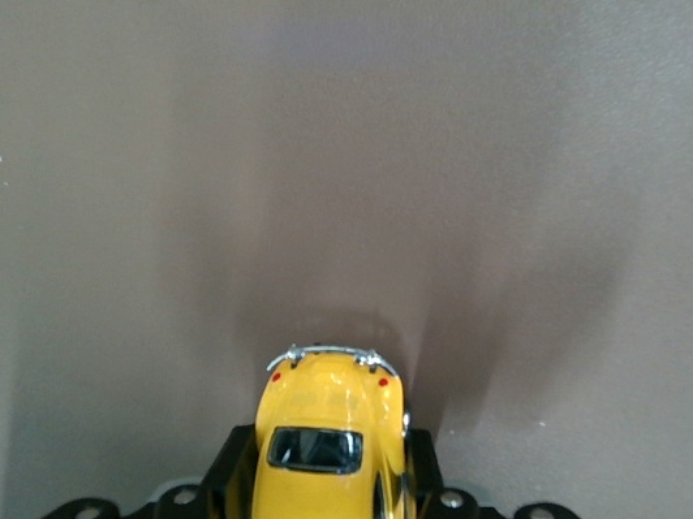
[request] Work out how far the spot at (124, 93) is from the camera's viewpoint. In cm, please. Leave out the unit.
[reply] 17.1
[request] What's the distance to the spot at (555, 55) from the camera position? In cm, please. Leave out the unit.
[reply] 13.6
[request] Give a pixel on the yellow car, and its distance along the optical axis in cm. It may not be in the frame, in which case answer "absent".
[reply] (327, 478), 13.1 centimetres
